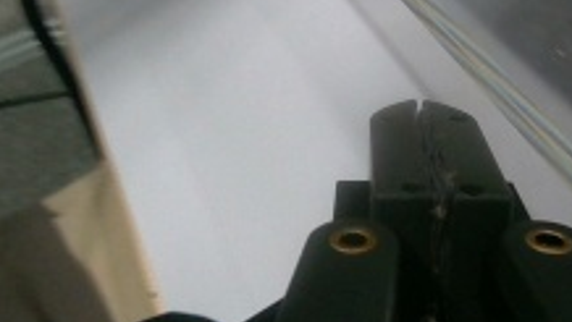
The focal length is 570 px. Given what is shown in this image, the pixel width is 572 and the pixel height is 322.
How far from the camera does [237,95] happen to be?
258mm

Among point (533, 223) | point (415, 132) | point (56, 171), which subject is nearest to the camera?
point (533, 223)

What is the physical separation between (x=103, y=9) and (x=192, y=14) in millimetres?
52

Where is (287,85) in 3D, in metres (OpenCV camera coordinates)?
(0.001, -0.034, 0.255)

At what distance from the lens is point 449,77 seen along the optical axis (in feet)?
0.782

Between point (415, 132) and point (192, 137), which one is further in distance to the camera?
point (192, 137)

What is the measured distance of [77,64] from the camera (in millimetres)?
292

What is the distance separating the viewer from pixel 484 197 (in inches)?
2.97

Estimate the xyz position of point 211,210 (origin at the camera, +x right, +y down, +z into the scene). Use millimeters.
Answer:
(-28, 19, 230)

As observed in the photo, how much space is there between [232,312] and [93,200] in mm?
145

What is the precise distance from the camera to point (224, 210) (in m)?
0.229

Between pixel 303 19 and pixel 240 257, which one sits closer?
pixel 240 257

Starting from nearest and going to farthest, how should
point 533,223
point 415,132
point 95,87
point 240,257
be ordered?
point 533,223
point 415,132
point 240,257
point 95,87

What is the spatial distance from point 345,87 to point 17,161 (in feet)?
3.133

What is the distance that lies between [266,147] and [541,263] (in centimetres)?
17.9

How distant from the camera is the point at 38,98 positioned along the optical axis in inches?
44.92

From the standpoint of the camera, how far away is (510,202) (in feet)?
0.247

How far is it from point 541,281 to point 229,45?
9.10 inches

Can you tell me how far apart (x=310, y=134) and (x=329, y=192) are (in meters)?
0.029

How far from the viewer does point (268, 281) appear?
0.685 ft

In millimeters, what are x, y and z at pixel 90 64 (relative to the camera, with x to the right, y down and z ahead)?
(-94, -48, 289)

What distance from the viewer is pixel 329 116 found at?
9.51 inches
